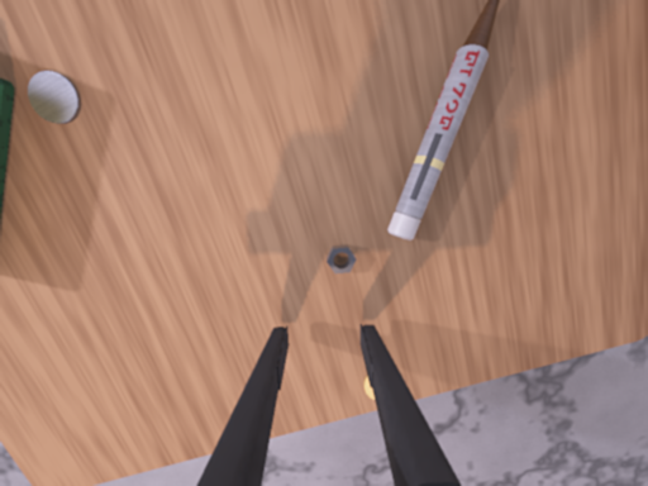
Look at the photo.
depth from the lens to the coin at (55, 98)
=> Around 10.9 cm
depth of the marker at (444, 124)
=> Around 10.6 cm
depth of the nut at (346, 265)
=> Around 12.6 cm
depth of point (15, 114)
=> Around 11.2 cm
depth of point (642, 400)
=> Around 15.3 cm
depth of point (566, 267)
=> Around 13.3 cm
